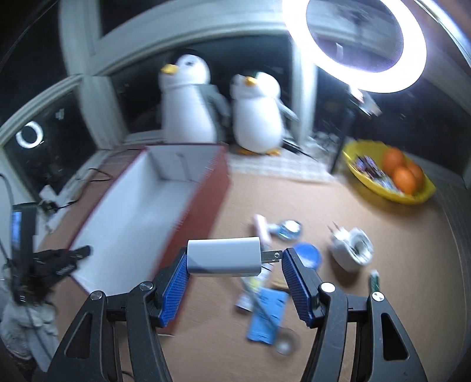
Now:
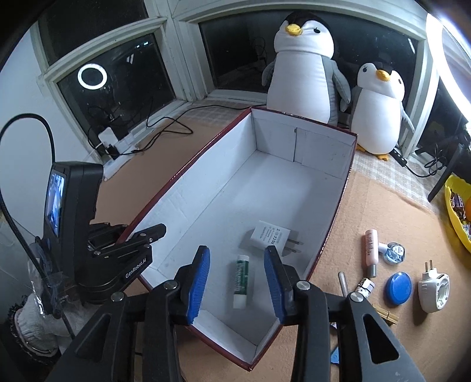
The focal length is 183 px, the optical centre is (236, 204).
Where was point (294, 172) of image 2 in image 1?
[187, 189]
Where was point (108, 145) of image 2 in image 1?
[49, 201]
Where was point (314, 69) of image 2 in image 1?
[192, 98]
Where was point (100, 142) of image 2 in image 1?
[43, 199]
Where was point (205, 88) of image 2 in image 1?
[121, 135]
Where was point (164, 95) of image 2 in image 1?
[88, 147]
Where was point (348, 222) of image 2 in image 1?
[236, 216]
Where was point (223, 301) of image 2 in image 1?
hidden
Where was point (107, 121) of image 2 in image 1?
[45, 179]
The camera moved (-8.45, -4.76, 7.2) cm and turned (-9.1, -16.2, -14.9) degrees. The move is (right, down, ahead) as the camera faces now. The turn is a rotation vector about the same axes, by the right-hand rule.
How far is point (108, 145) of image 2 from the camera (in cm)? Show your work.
Same point in image 1: (49, 201)
Lens distortion: too large to triangulate
Depth by eye ≈ 40.4 cm
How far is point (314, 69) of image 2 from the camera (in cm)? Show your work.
Same point in image 1: (192, 98)
Lens distortion: too large to triangulate
Depth by eye ≈ 26.2 cm
